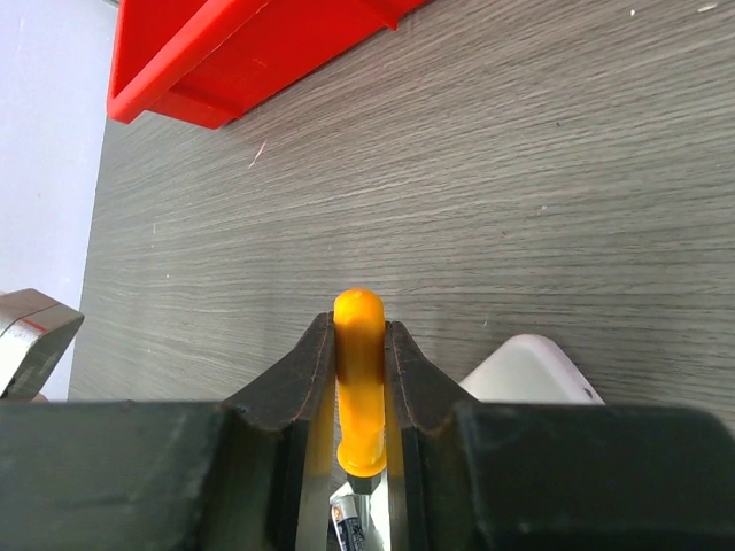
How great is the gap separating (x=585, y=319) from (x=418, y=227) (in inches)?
3.25

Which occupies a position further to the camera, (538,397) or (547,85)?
(547,85)

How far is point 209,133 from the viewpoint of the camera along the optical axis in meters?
0.371

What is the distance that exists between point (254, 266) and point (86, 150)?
516 mm

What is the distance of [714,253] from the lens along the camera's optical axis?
126mm

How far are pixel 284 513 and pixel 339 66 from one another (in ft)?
0.823

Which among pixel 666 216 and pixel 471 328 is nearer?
pixel 666 216

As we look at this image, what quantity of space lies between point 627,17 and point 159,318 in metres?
0.392

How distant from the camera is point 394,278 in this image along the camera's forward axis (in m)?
0.210

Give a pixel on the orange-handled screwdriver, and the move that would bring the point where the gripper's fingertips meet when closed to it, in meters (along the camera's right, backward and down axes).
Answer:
[358,357], offset (0.000, 0.019, 0.006)

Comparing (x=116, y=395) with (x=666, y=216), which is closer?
(x=666, y=216)

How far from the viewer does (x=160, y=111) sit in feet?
1.020

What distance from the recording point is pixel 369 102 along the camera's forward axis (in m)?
0.238

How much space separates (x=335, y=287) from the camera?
0.238 m

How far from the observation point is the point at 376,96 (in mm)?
234

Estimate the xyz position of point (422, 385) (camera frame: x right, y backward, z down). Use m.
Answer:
(0.010, -0.089, 0.022)

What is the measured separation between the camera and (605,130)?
5.95 inches

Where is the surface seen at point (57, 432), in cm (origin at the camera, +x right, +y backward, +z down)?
(-2.3, -3.2, 1.1)
